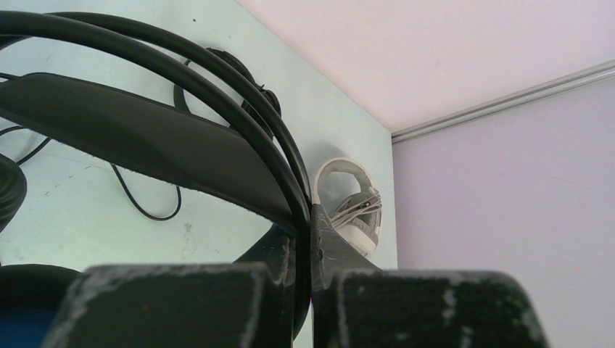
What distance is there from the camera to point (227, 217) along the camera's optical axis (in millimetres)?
470

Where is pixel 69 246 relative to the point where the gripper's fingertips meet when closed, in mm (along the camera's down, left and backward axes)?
(56, 246, -170)

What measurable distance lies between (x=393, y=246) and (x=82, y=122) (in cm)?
82.8

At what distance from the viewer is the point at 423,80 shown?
0.770m

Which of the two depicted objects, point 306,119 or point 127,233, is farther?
point 306,119

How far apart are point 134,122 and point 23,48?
0.347 meters

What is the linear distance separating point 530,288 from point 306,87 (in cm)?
65.7

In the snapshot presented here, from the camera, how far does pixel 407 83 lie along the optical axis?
0.784 meters

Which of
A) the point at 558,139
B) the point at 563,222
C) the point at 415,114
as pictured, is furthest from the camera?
the point at 415,114

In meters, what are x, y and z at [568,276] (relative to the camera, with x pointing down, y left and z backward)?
(0.210, -0.532, -0.636)

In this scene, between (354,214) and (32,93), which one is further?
(354,214)

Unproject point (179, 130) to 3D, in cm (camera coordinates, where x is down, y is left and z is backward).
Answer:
(-1.6, 4.6, -11.1)

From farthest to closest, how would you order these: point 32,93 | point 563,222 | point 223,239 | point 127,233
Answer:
point 563,222 → point 223,239 → point 127,233 → point 32,93

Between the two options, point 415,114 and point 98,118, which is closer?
point 98,118

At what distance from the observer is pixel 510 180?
2.510ft

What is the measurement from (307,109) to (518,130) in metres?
0.549

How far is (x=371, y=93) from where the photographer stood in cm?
82.2

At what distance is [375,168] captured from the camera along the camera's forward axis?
85.8 centimetres

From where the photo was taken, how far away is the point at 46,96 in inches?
4.01

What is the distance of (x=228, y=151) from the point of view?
0.373 feet

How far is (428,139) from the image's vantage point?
3.122 feet

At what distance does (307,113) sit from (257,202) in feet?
1.921

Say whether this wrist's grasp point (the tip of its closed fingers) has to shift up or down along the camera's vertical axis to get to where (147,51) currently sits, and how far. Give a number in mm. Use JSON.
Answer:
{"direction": "up", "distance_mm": 52}

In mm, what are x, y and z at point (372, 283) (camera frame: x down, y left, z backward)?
(12, -7, -34)

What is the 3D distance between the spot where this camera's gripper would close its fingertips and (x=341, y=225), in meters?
0.426

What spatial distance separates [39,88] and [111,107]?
0.075ft

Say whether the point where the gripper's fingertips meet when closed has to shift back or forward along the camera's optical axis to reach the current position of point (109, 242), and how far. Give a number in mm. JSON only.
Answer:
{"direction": "forward", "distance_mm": 197}
